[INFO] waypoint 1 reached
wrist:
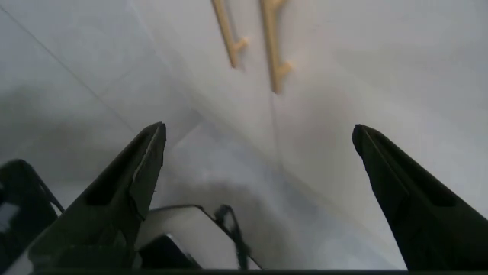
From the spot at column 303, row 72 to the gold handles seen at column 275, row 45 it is 5.9 cm.
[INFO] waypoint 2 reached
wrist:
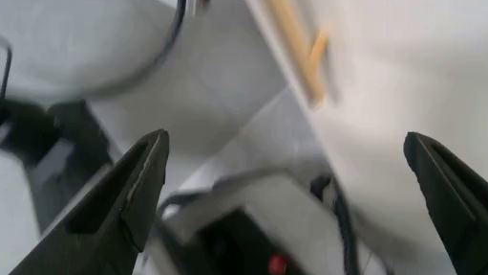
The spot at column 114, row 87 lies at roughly 72.9 cm from the camera.
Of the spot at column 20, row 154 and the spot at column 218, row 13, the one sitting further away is the spot at column 218, row 13.
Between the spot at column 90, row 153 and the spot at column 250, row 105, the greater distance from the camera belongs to the spot at column 250, row 105.
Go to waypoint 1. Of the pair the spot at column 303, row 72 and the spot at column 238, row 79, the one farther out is the spot at column 238, row 79.
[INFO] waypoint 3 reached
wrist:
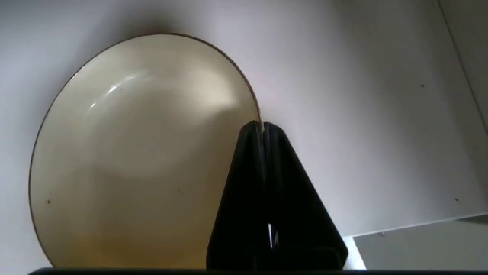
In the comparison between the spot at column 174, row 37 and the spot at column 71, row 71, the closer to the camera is the spot at column 174, row 37.
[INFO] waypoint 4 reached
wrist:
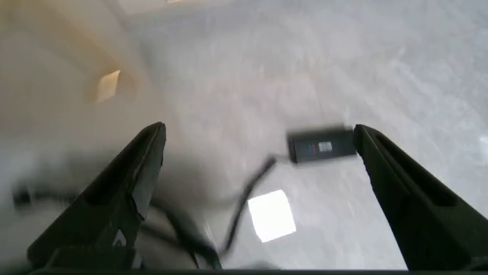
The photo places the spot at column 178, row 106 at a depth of 77.0 cm.
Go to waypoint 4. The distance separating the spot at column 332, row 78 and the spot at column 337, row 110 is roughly 10.9 cm.
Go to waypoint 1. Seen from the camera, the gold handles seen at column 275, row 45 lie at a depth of 28.7 cm.
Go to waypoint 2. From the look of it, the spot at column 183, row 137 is 91.7 cm from the camera.
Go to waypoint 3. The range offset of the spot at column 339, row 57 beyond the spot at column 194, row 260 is 2.8 cm.
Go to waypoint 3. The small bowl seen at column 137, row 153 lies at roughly 17.4 cm from the camera.
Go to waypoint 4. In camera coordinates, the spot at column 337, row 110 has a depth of 81.9 cm.
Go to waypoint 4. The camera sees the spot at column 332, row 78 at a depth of 82.6 cm.
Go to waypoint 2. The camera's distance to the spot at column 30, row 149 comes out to 55.3 cm.
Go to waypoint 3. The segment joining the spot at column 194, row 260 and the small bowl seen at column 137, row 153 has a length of 8.1 cm.
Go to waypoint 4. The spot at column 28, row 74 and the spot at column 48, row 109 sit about 11.9 cm from each other.
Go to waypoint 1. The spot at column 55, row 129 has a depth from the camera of 64.1 cm.
